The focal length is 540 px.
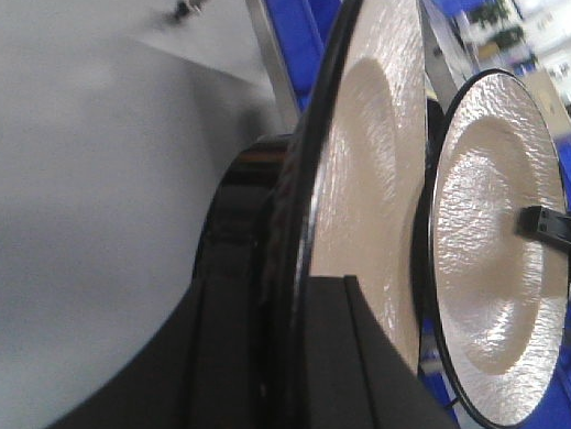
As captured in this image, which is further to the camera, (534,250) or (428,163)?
(534,250)

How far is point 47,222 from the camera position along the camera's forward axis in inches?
51.83

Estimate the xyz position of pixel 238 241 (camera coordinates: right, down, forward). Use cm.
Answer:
(-1.1, 0.7, 13.1)

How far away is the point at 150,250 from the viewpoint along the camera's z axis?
4.784 ft

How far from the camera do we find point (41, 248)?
1282mm

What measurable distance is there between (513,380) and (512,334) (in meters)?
0.032

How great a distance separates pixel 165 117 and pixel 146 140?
13.7cm

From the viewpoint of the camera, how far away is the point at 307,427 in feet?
0.234

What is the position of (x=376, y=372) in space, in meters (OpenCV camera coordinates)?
(0.014, 0.024, 0.084)

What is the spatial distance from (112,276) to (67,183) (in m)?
0.272

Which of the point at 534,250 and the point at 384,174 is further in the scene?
the point at 534,250

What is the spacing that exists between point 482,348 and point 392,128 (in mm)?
172

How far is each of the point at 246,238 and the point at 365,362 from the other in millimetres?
53

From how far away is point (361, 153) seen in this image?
209 mm

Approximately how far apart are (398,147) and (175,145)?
4.824 feet

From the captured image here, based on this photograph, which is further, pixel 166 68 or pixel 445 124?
pixel 166 68

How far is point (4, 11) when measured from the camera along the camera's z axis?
140.4cm

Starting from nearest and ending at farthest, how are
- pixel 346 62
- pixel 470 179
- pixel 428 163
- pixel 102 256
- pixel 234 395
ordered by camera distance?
pixel 234 395 → pixel 346 62 → pixel 428 163 → pixel 470 179 → pixel 102 256

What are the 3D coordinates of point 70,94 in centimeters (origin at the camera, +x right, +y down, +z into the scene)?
(-61.1, -34.3, 151.2)

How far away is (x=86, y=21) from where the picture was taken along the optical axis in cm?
164.7

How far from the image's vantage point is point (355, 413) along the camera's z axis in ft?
0.244

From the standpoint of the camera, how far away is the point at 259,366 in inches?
3.54

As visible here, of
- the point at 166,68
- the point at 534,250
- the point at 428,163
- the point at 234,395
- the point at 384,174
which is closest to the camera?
the point at 234,395
